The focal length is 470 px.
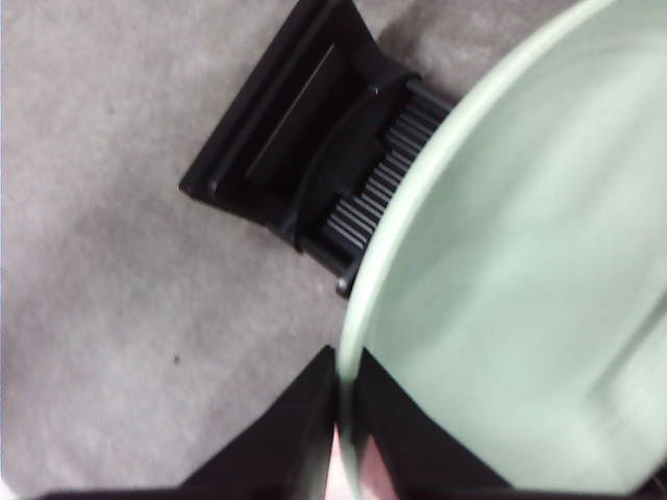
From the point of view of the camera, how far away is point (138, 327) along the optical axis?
0.308 metres

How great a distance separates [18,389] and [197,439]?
14.9 cm

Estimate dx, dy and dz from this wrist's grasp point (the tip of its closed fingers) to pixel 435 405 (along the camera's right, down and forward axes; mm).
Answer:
(30, 23, 34)

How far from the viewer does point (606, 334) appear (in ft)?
0.632

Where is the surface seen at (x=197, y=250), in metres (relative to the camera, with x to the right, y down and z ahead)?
(-0.092, 0.001, 0.300)

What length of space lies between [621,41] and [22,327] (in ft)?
1.264

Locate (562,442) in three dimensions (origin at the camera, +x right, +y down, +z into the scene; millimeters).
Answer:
(92, 81, 196)

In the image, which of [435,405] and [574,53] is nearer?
[574,53]

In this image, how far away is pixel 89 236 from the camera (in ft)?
1.072

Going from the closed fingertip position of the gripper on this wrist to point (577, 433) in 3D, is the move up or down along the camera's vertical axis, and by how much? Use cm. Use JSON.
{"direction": "down", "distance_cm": 4.9}

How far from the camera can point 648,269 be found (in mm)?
186

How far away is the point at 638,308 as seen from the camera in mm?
193

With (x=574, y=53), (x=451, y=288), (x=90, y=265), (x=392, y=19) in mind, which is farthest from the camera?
(x=90, y=265)

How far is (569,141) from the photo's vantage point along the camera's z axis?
14.0 cm

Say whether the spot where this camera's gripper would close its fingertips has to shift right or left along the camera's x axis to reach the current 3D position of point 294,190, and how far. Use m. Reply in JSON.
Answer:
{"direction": "left", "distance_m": 0.027}

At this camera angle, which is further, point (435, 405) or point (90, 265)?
point (90, 265)

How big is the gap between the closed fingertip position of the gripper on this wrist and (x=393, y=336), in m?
0.017

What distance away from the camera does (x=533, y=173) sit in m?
0.139

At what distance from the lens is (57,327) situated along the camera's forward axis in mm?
327

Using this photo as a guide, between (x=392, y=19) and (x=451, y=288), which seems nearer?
(x=451, y=288)

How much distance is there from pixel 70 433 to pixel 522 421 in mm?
289

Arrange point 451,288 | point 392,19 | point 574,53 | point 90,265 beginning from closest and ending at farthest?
point 574,53
point 451,288
point 392,19
point 90,265

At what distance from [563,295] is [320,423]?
119 millimetres

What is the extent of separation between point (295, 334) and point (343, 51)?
15.7 centimetres

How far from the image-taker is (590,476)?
19.6 centimetres

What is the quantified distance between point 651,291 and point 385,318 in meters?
0.131

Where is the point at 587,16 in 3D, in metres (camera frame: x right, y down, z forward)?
(0.049, -0.046, 0.094)
